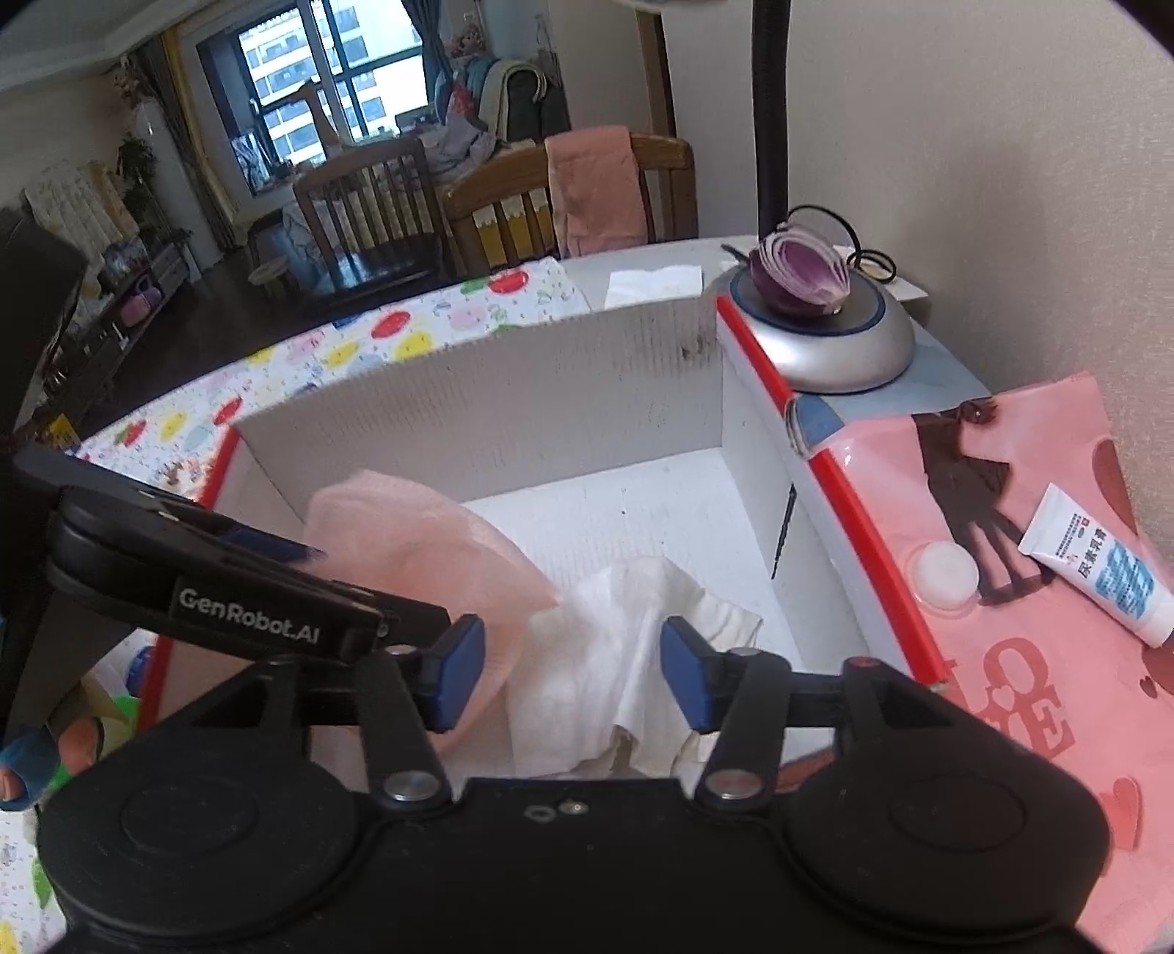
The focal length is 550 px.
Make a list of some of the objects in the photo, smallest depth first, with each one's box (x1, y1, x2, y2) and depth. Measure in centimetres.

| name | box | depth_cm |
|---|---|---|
| pink plastic bag | [305, 472, 558, 754] | 20.3 |
| white round cap | [908, 541, 980, 612] | 22.0 |
| white cardboard box | [158, 296, 920, 715] | 30.5 |
| cut red onion | [752, 224, 850, 314] | 32.0 |
| white tissue | [605, 265, 703, 309] | 46.0 |
| wooden chair | [444, 133, 698, 277] | 80.8 |
| pink towel | [545, 125, 649, 257] | 84.5 |
| wooden chair | [294, 137, 453, 307] | 149.9 |

